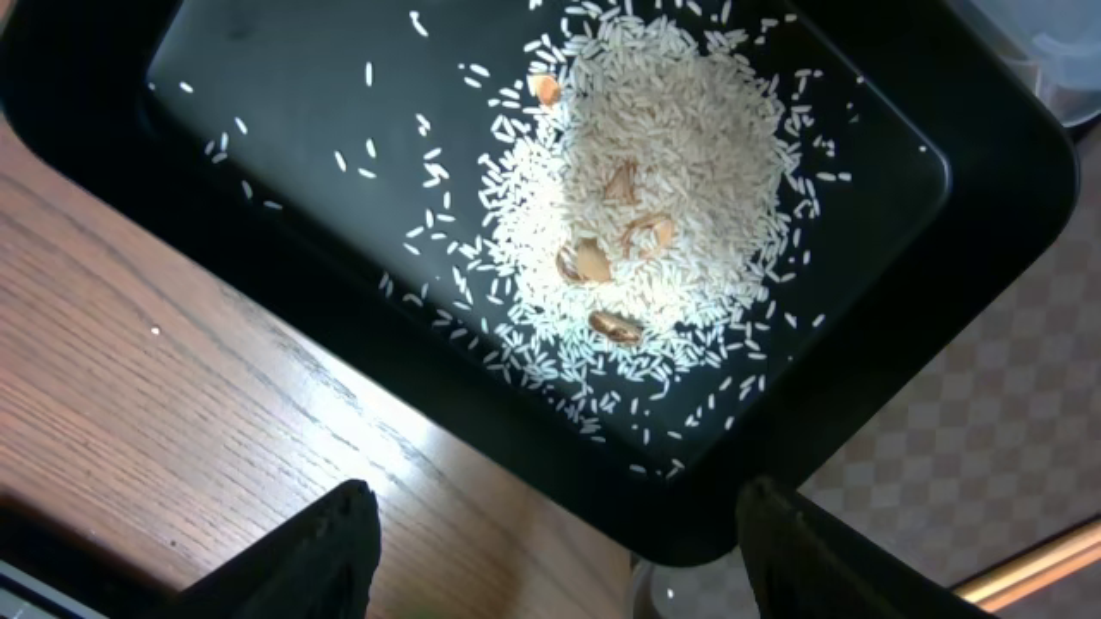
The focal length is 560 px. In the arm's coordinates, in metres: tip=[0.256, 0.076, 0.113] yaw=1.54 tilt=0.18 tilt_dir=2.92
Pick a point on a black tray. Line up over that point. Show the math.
Black tray: at (950, 214)
Where the gripper would land: (541, 311)
Offset right in the image ≈ 0.147 m
Offset up in the image ≈ 0.040 m
Image right, in the arm's axes = (cos(yaw), sin(yaw)) = (cos(1.54), sin(1.54)) = (0.031, 1.000)
Image up, in the arm's axes = (-sin(yaw), cos(yaw)) = (-1.000, 0.031)
Move = offset right × image right + offset up × image up = 0.147 × (0.031, 1.000) + 0.040 × (-1.000, 0.031) = (-0.035, 0.148) m
Target = tip + move = (0.256, 0.076) + (-0.035, 0.148) = (0.221, 0.224) m
Length of the move = √((-0.035)² + 0.148²) = 0.152 m
Lined up already (within 0.02 m)? 0.152 ≥ 0.02, so no
